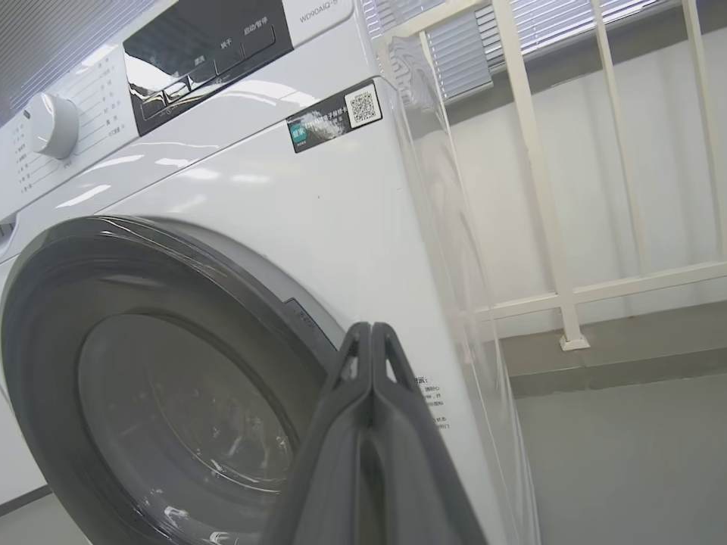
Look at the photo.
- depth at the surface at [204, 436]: 41.9 cm
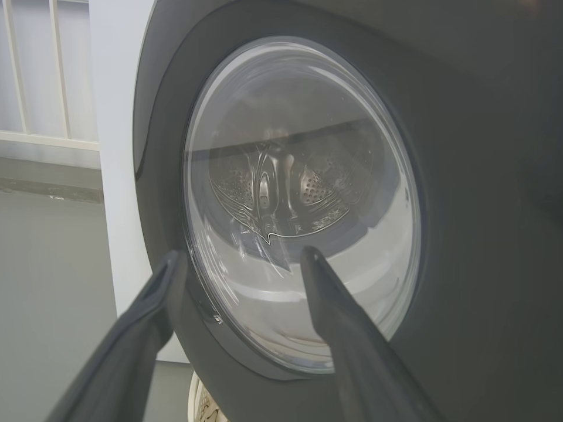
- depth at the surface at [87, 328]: 62.7 cm
